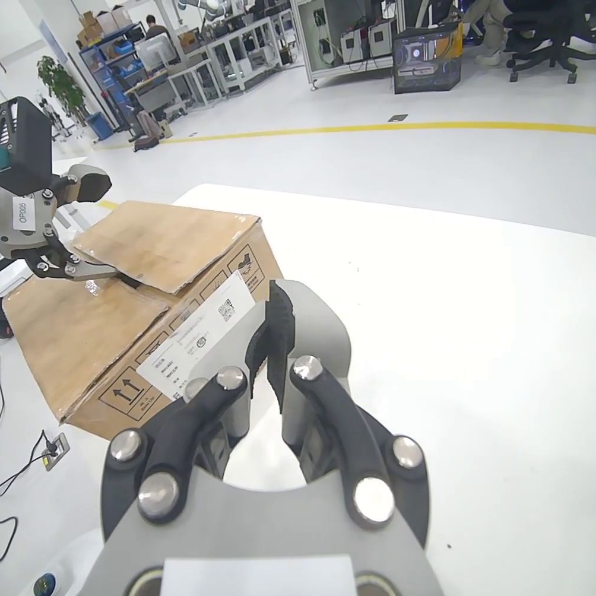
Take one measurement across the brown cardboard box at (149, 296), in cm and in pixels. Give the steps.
True size ≈ 24.2 cm
Endpoints: (40, 389), (247, 215)
Size in the image = √((247 - 40)² + (389 - 215)²) = 270 px
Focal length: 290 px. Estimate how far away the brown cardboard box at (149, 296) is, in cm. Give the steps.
Distance = focal length × true size / size in the image = 290 × 24.2 / 270 = 26.0 cm
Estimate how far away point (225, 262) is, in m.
0.27
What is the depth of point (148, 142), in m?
3.82
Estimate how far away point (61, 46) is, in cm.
431.4
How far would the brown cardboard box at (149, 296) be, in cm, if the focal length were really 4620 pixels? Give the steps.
Distance = focal length × true size / size in the image = 4620 × 24.2 / 270 = 414.1 cm
